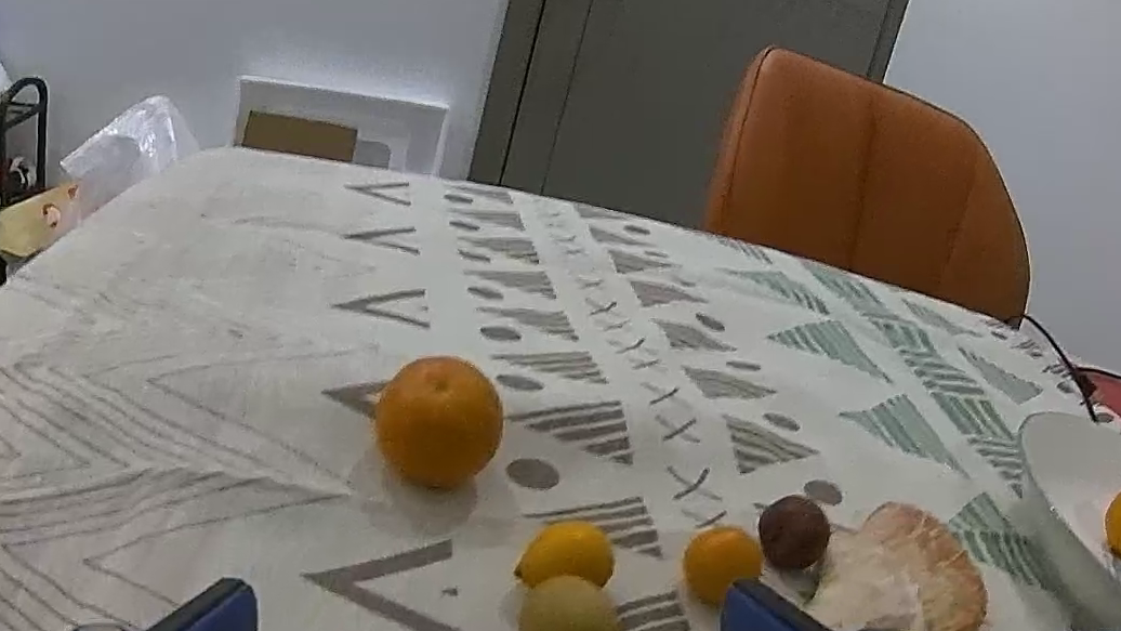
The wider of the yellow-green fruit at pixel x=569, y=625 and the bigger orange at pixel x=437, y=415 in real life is the bigger orange.
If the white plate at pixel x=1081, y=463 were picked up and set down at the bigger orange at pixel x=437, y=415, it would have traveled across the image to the left.
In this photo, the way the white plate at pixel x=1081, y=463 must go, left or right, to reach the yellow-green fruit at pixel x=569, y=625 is left.
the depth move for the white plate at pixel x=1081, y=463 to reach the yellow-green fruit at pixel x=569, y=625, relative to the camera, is closer
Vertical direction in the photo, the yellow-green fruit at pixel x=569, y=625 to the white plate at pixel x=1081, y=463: up.
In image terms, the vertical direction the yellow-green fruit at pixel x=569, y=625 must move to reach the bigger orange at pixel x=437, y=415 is up.
